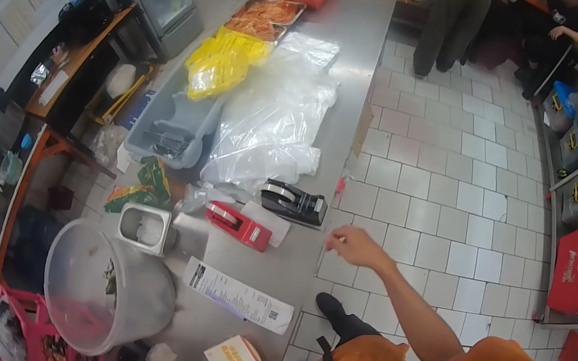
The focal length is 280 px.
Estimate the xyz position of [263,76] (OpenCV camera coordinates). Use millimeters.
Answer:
(-89, -339, 847)

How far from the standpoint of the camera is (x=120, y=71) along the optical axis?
1.951m

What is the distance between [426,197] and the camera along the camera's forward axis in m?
1.513

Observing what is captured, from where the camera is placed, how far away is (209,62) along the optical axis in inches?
31.56

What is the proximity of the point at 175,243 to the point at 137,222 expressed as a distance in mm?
147

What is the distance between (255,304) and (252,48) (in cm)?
77.2

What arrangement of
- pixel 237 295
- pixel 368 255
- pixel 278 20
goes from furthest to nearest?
pixel 278 20 > pixel 237 295 > pixel 368 255

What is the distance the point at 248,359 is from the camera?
52.3cm

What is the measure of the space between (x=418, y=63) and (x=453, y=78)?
1.188 ft

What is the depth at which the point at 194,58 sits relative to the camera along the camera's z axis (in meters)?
0.834

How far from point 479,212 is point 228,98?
5.173 ft

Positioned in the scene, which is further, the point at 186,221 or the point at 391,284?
the point at 186,221

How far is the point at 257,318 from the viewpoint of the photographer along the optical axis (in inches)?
23.74

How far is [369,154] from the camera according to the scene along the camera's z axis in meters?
1.670

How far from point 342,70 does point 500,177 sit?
147.1cm

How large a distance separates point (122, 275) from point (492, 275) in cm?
176.1

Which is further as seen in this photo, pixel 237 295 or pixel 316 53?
pixel 316 53

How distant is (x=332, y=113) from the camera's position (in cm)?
80.9

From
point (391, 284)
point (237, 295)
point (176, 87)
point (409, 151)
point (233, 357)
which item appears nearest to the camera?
point (391, 284)

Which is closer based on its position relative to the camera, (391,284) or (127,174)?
(391,284)

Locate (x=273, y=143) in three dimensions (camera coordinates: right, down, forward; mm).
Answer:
(-44, -103, 751)

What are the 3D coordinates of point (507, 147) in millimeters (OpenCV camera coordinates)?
(1627, -249, 1560)

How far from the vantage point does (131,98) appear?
2.060m
